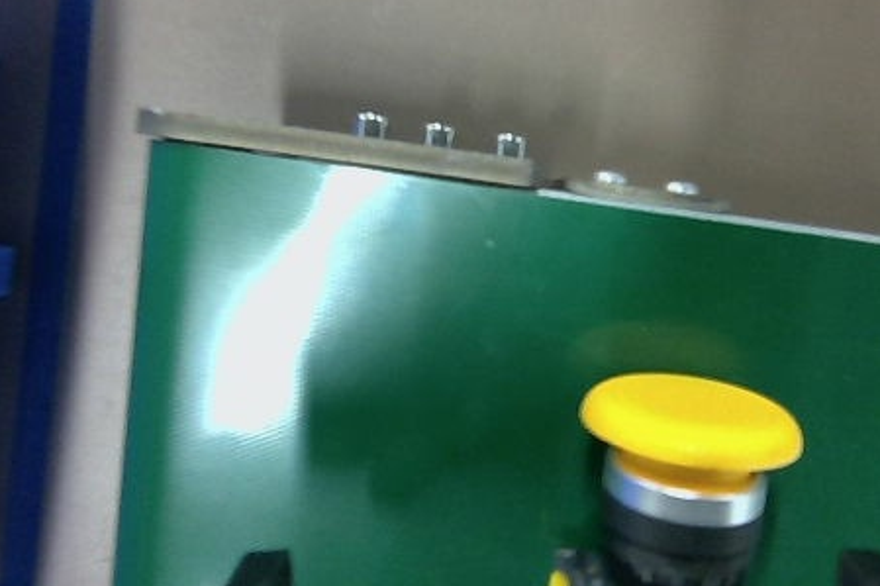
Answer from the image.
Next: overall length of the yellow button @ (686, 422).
approx. 43 mm
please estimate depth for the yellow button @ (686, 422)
approx. 176 mm
